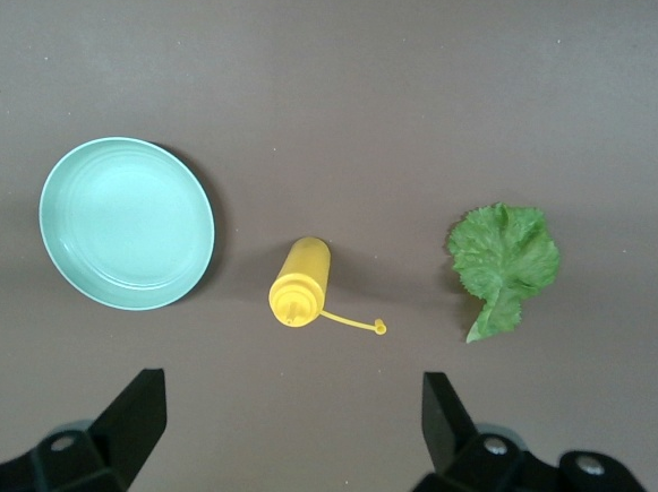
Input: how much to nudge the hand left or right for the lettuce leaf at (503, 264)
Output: It's 21.1 centimetres right.
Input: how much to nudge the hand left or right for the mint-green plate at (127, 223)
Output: It's 21.6 centimetres left.
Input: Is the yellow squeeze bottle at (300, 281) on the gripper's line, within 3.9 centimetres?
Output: yes
